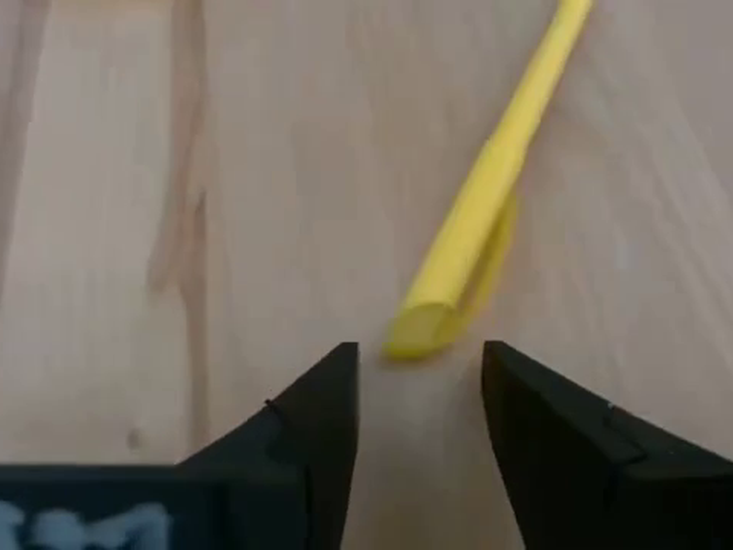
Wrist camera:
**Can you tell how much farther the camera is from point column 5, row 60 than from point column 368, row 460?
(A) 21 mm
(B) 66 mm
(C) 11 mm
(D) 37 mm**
D

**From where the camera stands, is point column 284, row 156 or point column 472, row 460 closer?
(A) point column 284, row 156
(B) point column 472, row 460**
B

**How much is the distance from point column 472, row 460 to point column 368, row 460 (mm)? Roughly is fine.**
22 mm.

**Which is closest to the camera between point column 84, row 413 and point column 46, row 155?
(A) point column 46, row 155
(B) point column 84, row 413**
B

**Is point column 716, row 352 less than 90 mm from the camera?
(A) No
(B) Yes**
A

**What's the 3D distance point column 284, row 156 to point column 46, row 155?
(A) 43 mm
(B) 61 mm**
B

